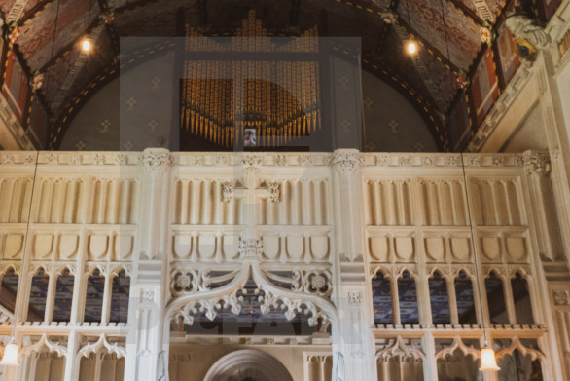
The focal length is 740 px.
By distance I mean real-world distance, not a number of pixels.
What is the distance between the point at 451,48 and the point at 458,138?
1845mm

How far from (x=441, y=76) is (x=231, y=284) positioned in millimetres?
6777

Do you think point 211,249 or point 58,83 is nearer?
point 211,249

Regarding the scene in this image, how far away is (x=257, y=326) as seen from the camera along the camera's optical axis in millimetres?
15137

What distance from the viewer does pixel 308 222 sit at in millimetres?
10809

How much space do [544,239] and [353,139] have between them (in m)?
5.08

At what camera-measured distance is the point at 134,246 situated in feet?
34.5

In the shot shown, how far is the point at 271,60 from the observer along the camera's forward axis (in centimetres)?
1565

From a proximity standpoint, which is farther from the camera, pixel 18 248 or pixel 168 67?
pixel 168 67

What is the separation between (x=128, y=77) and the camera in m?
16.0

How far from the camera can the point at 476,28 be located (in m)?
12.7

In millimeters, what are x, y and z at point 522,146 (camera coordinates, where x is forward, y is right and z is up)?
(12028, 3761, 707)

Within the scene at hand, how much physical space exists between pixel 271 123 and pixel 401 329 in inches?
224

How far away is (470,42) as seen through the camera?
13.2 m

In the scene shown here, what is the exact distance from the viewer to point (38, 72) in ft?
45.5

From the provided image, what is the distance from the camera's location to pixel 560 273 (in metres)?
10.4

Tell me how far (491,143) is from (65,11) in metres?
7.97

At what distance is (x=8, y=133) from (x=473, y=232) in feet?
25.9

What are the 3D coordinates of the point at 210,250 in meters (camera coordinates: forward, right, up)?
(10.65, -1.07, -0.85)

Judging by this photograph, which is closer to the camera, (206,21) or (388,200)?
(388,200)

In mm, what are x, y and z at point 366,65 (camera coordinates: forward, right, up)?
(16273, 1770, 2732)
